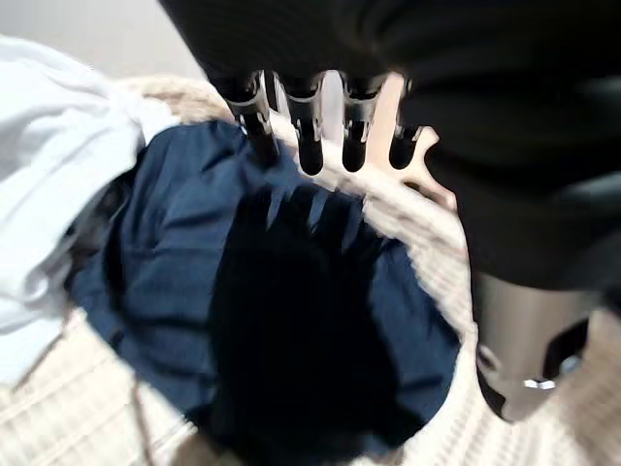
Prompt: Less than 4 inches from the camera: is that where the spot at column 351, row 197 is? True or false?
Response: false

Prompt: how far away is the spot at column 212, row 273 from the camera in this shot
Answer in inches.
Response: 8.1 inches

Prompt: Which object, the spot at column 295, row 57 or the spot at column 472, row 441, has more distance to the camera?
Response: the spot at column 472, row 441

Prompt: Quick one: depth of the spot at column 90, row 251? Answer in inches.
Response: 8.1 inches

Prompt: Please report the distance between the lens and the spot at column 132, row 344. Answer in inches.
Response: 7.1 inches

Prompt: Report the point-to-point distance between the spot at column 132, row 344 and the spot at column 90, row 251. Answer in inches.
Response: 2.9 inches

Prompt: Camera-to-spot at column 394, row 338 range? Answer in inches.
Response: 7.9 inches

